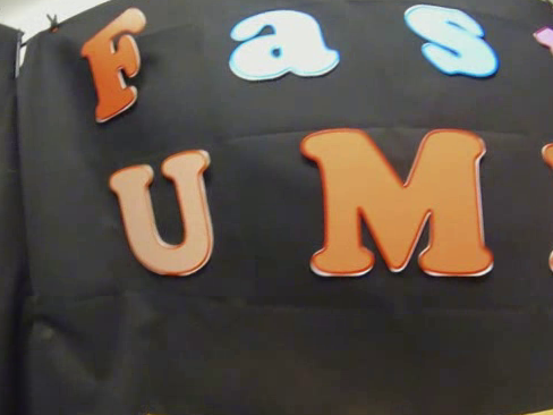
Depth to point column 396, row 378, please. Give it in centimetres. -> 73.0 centimetres
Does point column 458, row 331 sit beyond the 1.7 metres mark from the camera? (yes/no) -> no
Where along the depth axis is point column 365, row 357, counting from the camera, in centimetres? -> 74.3 centimetres
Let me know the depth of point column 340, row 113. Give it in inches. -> 31.3 inches
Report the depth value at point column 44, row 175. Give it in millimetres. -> 887 millimetres
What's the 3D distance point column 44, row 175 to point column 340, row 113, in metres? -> 0.803 metres
